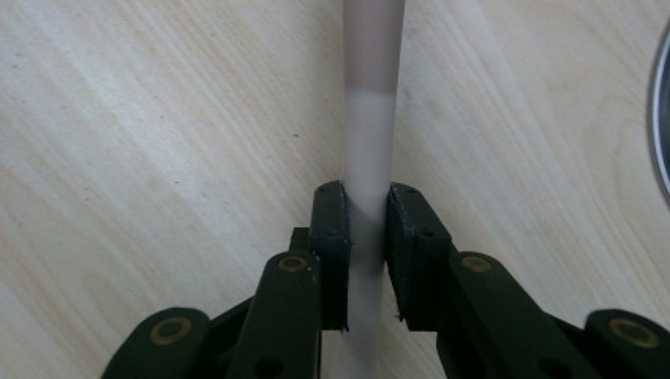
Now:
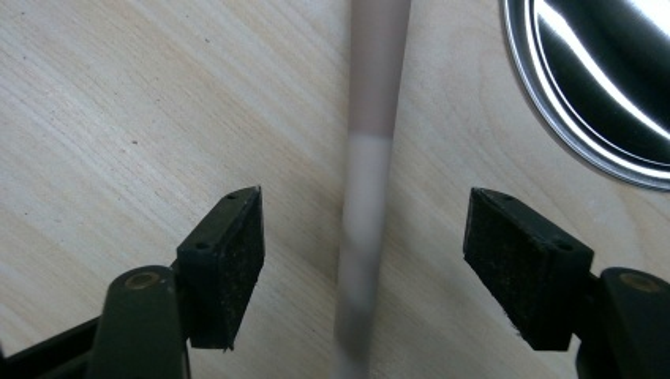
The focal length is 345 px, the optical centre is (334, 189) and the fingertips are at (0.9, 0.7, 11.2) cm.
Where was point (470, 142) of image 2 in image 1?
[591, 192]
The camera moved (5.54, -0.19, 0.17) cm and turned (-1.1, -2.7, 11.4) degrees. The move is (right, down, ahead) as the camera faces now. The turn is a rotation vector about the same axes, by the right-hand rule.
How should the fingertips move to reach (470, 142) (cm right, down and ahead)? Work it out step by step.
In image 1: (591, 192)
Lens distortion: small
Without the rotation = (591, 192) rotated by (1.1, 2.7, -11.4) degrees = (612, 131)
Disparity in x = 612 - 470 = 142 px
Pixels from centre = 612 - 334 = 278 px
Depth = (focal length * move right - pixels from centre * move ahead) / disparity = (345 * 5.54 - 278 * 0.17) / 142 = (1911.3 - 47.26) / 142 = 1864.04 / 142 = 13.1 cm
Right of the camera = (x - centre x) * depth / focal length = (470 - 334) * 13.1 / 345 = 5.2 cm
Down from the camera = (y - centre y) * depth / focal length = (142 - 189) * 13.1 / 345 = -1.8 cm
Offset = (right, down, depth) - fingertips = (5.2, -1.8, 13.1) - (0.9, 0.7, 11.2) = (4.3, -2.5, 1.9) cm
Between the fingers? no
